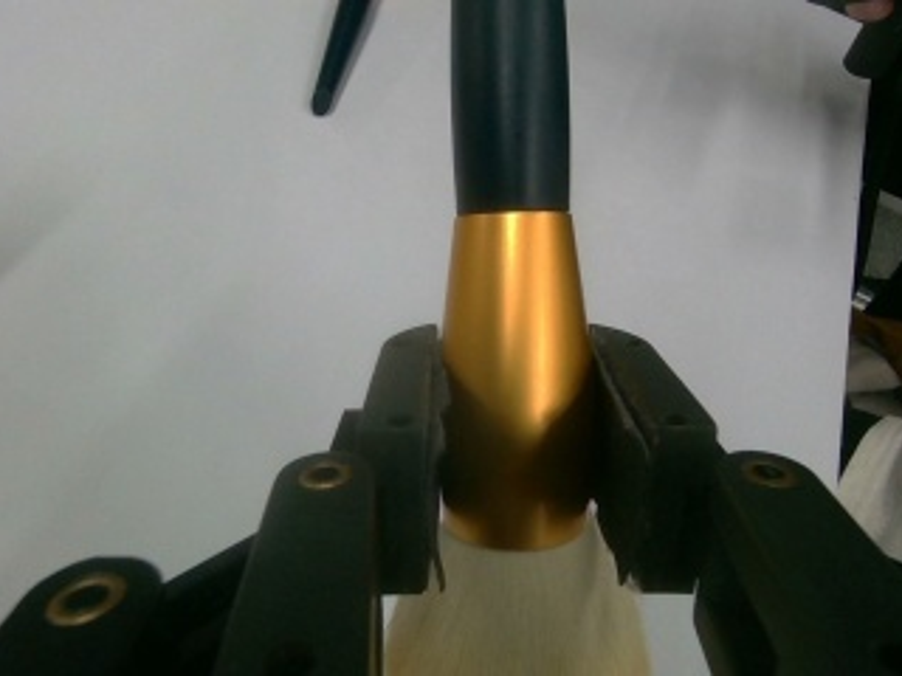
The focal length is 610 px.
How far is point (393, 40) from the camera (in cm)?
32.5
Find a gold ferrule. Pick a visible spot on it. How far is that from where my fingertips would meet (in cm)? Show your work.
Where the fingertips would meet: pixel (506, 378), depth ~ 11.4 cm
Gold ferrule: pixel (514, 342), depth ~ 7.4 cm
Ahead = object depth - fingertip depth = 7.4 - 11.4 = -4.0 cm
Right of the fingertips ~ -0.2 cm
Down from the fingertips ~ -0.7 cm
Straight-line distance = sqrt(ahead**2 + right**2 + down**2) = sqrt((-4.0)**2 + (-0.2)**2 + (-0.7)**2) = 4.1 cm
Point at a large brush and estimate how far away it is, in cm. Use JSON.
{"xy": [534, 612], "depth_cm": 7.4}
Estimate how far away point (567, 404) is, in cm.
7.6
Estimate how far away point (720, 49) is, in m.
0.393
